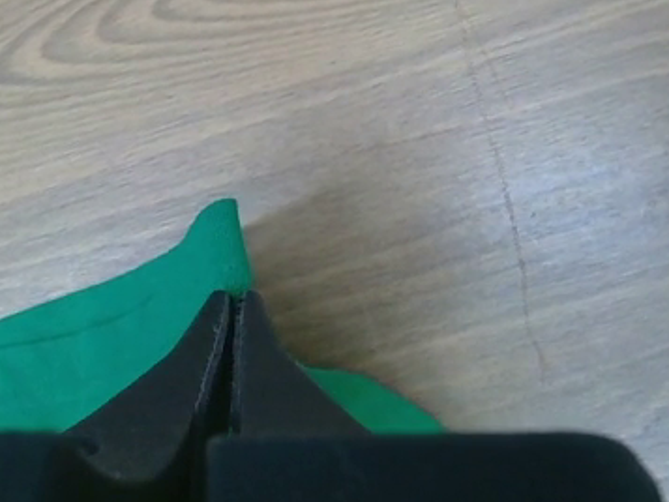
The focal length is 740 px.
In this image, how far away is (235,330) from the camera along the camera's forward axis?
0.12 m

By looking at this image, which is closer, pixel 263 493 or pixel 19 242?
pixel 263 493

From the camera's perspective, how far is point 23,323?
23.1 cm

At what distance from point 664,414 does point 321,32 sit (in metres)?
0.15

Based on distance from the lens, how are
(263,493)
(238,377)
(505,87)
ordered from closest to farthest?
(263,493) → (238,377) → (505,87)

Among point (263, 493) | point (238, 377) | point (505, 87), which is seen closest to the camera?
point (263, 493)

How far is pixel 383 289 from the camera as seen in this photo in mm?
221

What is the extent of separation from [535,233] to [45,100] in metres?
0.16

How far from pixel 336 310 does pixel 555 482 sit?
7.43 inches

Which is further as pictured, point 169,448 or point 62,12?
point 62,12

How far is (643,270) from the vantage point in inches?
8.41

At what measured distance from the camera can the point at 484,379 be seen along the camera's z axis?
0.22 meters

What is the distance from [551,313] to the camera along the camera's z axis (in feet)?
0.71

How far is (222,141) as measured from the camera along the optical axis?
224mm

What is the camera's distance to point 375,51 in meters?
0.22

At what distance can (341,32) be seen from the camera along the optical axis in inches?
8.63

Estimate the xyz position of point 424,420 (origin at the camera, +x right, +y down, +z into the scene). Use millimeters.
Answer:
(25, 49, 218)

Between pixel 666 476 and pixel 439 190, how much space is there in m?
0.10

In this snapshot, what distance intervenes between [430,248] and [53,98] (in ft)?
0.42

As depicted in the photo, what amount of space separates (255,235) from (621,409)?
0.378ft

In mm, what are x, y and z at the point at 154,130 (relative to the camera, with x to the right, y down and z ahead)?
(-57, -38, 226)

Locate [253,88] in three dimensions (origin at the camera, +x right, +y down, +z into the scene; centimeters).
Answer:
(-2.5, -5.0, 22.2)

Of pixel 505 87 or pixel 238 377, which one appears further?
pixel 505 87
